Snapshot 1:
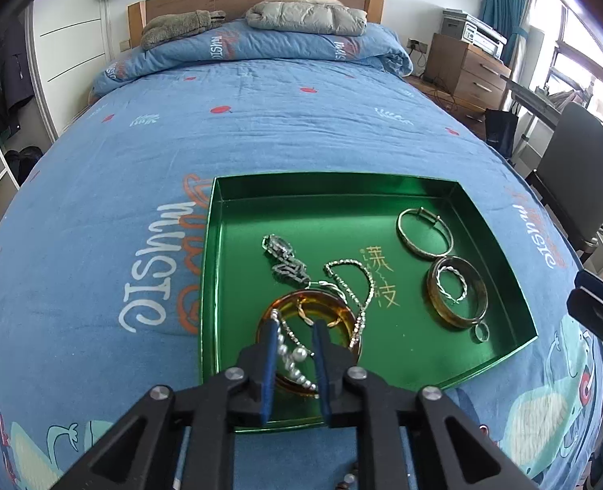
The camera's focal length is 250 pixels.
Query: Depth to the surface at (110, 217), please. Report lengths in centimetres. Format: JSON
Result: {"estimate_cm": 23.4}
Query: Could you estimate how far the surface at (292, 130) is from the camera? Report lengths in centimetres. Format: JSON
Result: {"estimate_cm": 37.8}
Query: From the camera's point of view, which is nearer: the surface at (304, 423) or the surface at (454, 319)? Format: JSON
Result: {"estimate": "surface at (304, 423)"}
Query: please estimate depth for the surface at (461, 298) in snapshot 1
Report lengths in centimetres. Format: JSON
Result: {"estimate_cm": 20.0}
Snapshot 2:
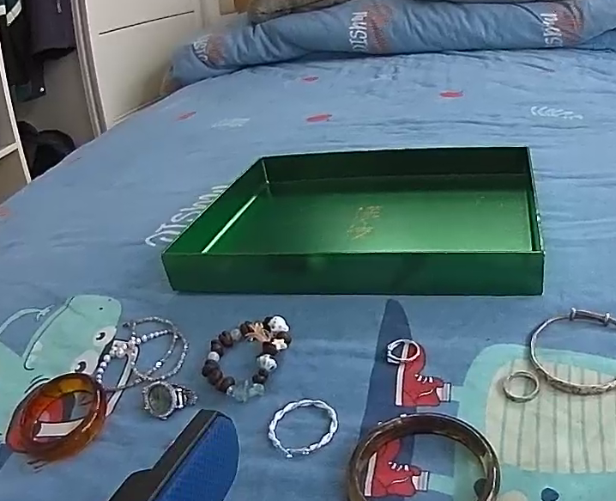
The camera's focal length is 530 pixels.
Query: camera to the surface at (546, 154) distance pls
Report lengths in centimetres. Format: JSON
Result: {"estimate_cm": 57.6}
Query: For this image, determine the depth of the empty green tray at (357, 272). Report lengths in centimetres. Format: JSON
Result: {"estimate_cm": 37.2}
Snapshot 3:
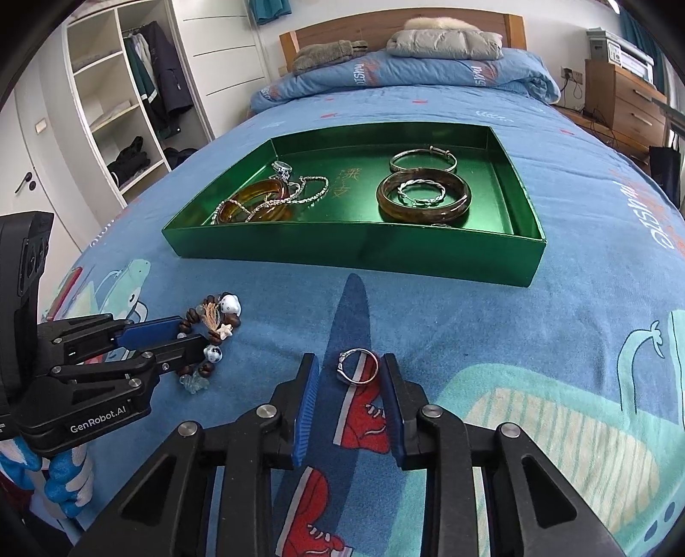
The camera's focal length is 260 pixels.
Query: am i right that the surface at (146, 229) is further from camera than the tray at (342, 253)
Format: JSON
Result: {"estimate": true}
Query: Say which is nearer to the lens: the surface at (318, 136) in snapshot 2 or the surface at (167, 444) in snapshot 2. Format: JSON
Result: {"estimate": "surface at (167, 444) in snapshot 2"}
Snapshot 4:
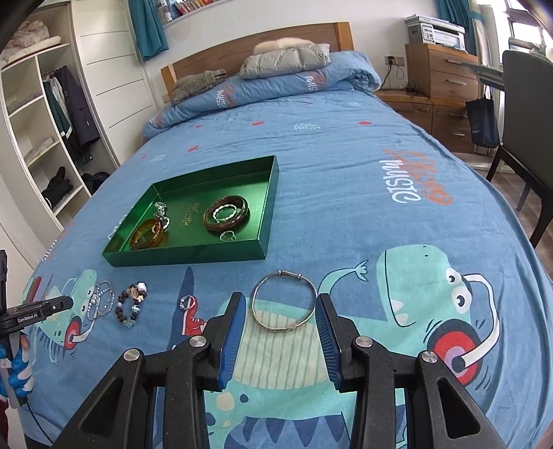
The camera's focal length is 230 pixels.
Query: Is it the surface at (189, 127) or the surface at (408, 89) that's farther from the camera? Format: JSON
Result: {"estimate": "surface at (408, 89)"}
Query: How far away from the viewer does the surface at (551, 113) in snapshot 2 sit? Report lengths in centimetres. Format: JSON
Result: {"estimate_cm": 73.5}
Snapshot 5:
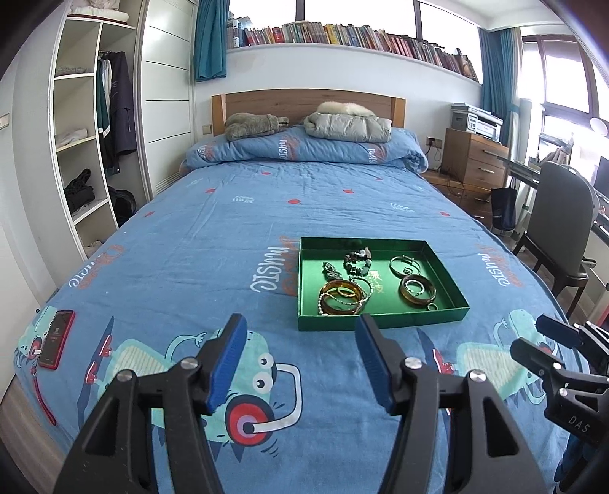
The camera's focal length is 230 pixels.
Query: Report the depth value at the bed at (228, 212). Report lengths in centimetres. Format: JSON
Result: {"estimate_cm": 69.3}
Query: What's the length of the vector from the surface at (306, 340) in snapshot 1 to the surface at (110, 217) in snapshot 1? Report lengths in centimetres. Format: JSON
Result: {"estimate_cm": 26.8}
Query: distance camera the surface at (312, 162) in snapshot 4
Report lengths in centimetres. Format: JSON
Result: {"estimate_cm": 43.4}
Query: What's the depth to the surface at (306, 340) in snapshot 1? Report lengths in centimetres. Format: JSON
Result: {"estimate_cm": 17.1}
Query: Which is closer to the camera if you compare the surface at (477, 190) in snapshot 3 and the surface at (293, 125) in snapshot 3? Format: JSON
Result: {"estimate": "surface at (477, 190) in snapshot 3"}
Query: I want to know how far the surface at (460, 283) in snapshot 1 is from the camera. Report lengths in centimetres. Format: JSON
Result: {"estimate_cm": 21.3}
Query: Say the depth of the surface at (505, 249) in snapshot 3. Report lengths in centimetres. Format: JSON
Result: {"estimate_cm": 11.6}
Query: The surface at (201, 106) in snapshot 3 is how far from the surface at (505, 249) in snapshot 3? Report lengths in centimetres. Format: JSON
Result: {"estimate_cm": 166.7}
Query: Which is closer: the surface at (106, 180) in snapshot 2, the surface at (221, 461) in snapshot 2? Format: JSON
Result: {"estimate": "surface at (221, 461) in snapshot 2"}
